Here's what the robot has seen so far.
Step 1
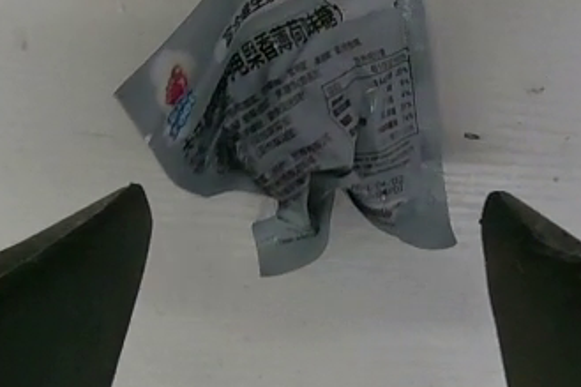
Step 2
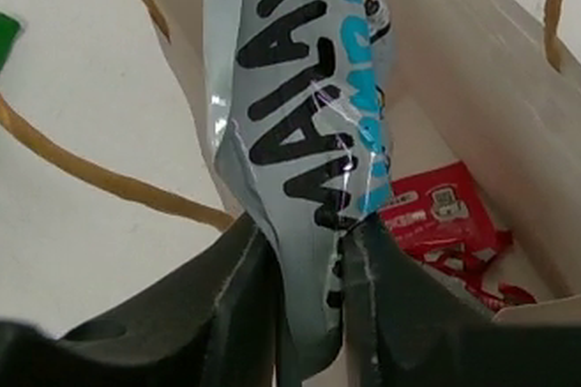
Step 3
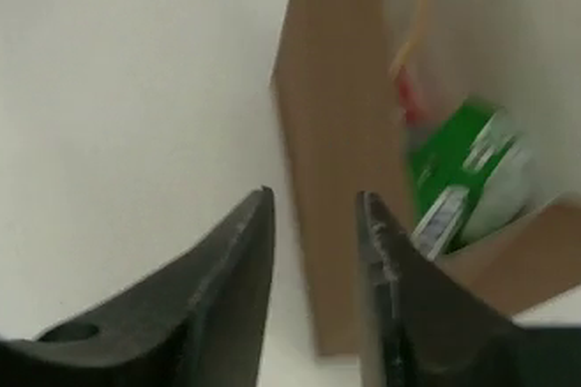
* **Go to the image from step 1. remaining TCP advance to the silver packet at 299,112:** 0.027 metres.
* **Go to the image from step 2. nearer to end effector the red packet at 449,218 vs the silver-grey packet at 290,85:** The silver-grey packet.
